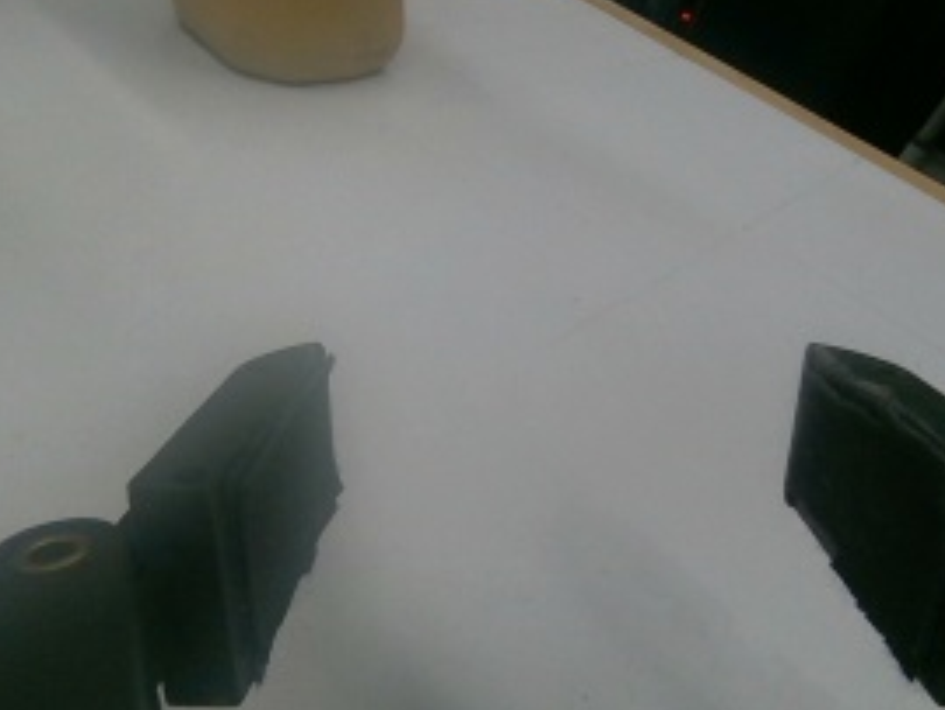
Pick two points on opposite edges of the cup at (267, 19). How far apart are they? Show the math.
True span ~ 8.1 cm
Opposite edges: (180, 19), (404, 19)
Apparent span = 404 - 180 = 224 px
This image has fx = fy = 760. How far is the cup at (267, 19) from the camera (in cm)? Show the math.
Distance from the camera = focal length * true span / apparent span = 760 * 8.1 / 224 = 27.5 cm
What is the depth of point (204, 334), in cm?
17.5
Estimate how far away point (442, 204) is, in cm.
24.5
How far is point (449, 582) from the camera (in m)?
0.146
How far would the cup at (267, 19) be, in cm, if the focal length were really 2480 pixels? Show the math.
Distance from the camera = focal length * true span / apparent span = 2480 * 8.1 / 224 = 89.7 cm
